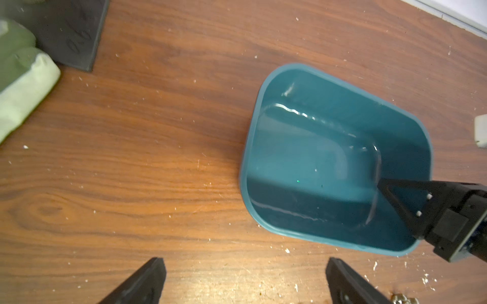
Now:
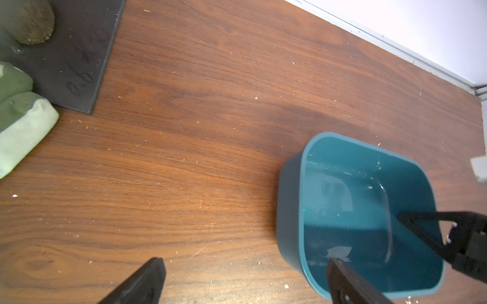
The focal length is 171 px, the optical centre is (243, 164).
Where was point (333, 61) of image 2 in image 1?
[344, 17]
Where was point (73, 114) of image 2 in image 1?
[73, 71]
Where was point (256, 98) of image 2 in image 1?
[255, 57]
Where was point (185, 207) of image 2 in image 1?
[183, 165]
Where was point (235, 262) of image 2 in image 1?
[234, 221]
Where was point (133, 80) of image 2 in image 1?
[128, 39]
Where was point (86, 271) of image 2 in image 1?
[91, 219]
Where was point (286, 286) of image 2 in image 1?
[287, 251]
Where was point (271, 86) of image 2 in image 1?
[272, 45]
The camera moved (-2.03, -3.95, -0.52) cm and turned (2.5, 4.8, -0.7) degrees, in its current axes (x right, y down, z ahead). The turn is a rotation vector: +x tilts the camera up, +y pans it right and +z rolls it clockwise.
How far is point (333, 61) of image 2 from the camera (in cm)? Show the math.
Match in image 1: (344, 17)
Lens distortion: small, but non-square pixels can throw off triangulation
Depth ~ 32.1 cm
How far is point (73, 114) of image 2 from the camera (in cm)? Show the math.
Match in image 1: (73, 71)
Lens distortion: small, but non-square pixels can throw off triangulation
Depth ~ 17.8 cm
